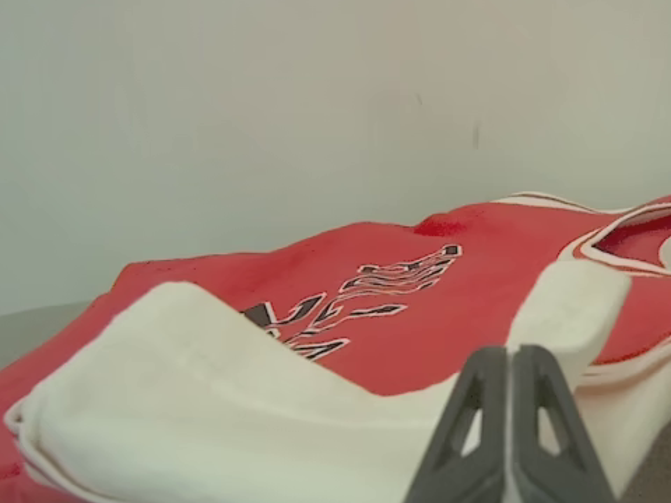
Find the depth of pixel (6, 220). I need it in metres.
0.799 m
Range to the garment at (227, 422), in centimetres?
16.0 cm
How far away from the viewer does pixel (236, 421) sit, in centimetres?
15.9 cm
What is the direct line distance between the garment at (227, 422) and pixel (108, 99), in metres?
0.528 m
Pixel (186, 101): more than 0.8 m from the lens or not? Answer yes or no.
no
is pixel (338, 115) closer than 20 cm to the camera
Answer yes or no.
no
